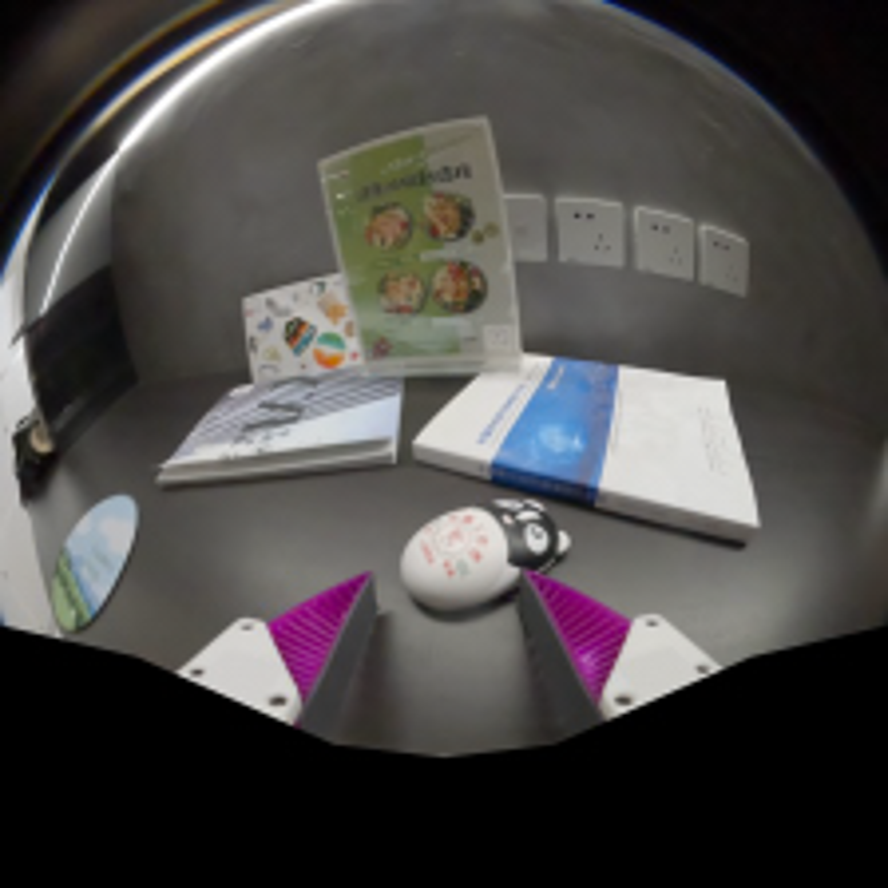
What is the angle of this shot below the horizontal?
Around 35°.
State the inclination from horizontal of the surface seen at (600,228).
Around 89°.
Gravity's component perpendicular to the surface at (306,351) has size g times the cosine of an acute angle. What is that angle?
Around 73°.
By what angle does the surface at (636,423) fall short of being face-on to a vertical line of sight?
Around 2°.
